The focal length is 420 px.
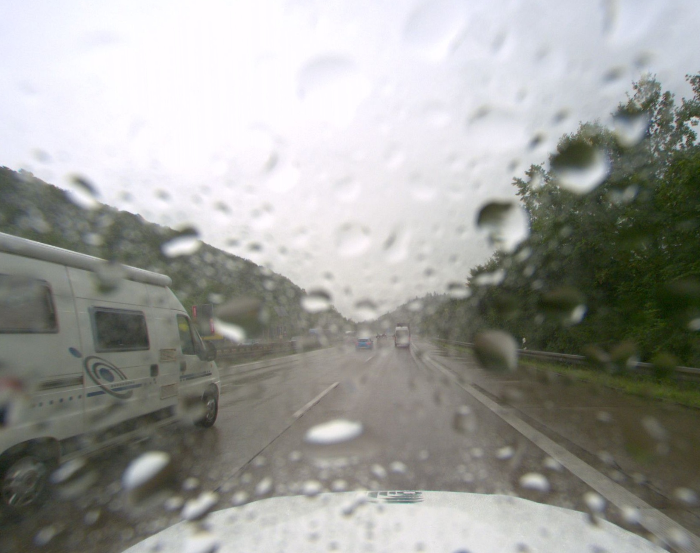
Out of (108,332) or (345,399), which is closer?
(108,332)

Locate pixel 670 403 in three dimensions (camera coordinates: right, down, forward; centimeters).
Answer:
(659, 256, 780)

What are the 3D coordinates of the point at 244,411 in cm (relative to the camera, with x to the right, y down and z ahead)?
(-210, 269, 831)

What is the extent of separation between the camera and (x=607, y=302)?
19.5 m

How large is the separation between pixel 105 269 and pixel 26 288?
3.85ft

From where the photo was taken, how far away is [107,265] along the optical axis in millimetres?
5159

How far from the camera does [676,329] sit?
13351 mm

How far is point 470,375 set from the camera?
564 inches

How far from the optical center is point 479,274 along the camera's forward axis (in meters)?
47.3

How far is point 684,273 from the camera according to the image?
511 inches

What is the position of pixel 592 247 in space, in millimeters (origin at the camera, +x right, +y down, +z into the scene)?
(12308, -1418, 20529)

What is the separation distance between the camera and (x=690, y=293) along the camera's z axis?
13.7 meters

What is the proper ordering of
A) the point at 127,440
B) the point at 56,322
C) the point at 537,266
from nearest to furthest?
the point at 56,322 < the point at 127,440 < the point at 537,266

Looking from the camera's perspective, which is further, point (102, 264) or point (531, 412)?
point (531, 412)

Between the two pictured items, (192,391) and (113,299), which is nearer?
(113,299)

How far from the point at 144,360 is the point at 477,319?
49179mm

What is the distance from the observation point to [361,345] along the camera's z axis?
1655 inches

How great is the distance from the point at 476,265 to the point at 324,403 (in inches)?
1692

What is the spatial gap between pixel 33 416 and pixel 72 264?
159 cm

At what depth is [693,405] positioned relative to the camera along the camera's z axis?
729 cm

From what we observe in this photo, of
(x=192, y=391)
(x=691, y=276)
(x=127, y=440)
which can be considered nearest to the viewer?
(x=127, y=440)

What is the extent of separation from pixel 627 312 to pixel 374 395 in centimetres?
1413

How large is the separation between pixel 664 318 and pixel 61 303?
59.3ft
